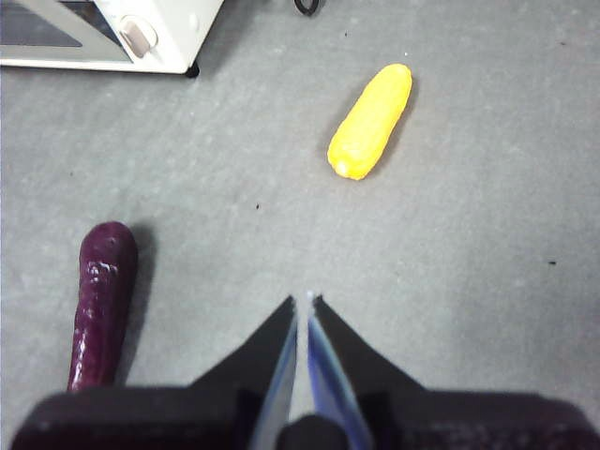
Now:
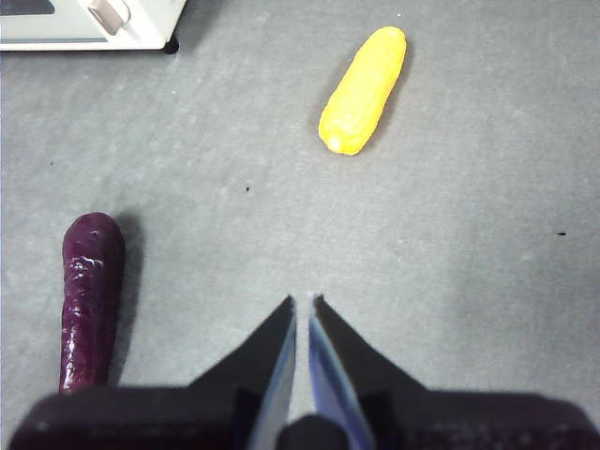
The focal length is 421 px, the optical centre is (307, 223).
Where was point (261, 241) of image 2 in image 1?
[268, 256]
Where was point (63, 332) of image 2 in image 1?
[75, 333]
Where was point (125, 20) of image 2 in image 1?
[152, 44]
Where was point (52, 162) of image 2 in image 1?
[72, 173]
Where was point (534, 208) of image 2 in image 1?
[527, 238]
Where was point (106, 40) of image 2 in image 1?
[133, 62]
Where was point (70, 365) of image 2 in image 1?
[80, 365]
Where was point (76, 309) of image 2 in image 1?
[89, 312]
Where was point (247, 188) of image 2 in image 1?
[257, 206]
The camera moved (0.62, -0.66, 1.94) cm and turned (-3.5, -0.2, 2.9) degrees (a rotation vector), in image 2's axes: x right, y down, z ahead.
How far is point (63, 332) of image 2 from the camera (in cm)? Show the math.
Same point in image 1: (75, 333)
Lens distortion: small
With the camera's turn undone = (75, 333) rotated by (3.5, 0.2, -2.9) degrees = (85, 317)
Parallax in x = 85 - 63 = 22 px
Pixels from centre = 85 - 307 = -222 px
Depth = (focal length * move right - pixels from centre * move ahead) / parallax = (421 * 0.62 - (-222) * 1.94) / 22 = (261.02 - (-430.68)) / 22 = 691.7 / 22 = 31.4 cm
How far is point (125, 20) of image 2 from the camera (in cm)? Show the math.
Same point in image 1: (152, 44)
Lens distortion: small
With the camera's turn undone = (152, 44) rotated by (3.5, 0.2, -2.9) degrees = (140, 21)
Parallax in x = 140 - 125 = 15 px
Pixels from centre = 140 - 307 = -167 px
Depth = (focal length * move right - pixels from centre * move ahead) / parallax = (421 * 0.62 - (-167) * 1.94) / 15 = (261.02 - (-323.98)) / 15 = 585 / 15 = 39.0 cm
